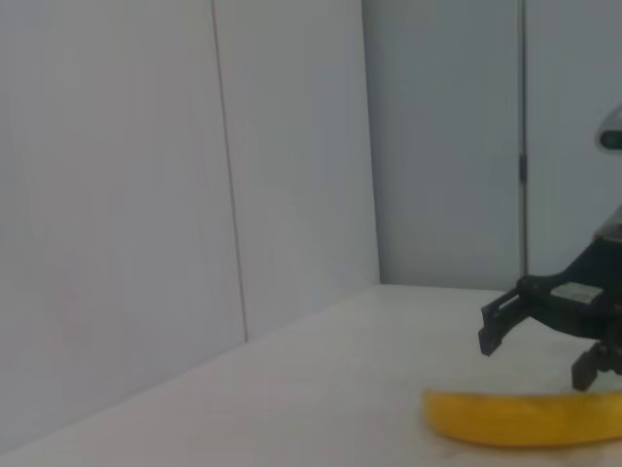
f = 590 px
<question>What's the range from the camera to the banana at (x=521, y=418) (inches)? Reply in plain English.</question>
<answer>The depth is 17.0 inches.</answer>
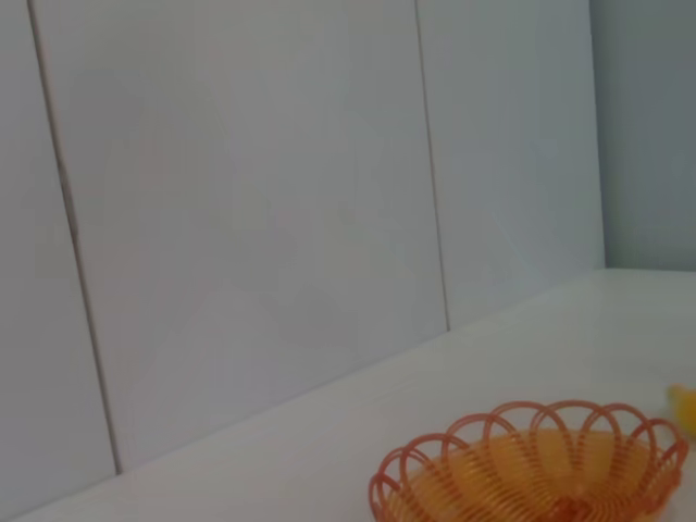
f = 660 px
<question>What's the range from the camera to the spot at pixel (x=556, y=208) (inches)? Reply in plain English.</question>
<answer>The depth is 35.0 inches.</answer>
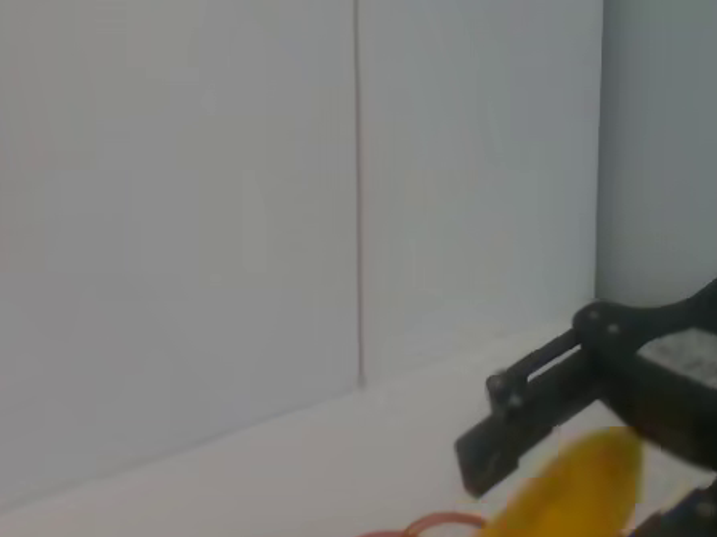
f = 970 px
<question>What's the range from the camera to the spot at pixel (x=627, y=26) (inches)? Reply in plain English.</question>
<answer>The depth is 37.2 inches.</answer>
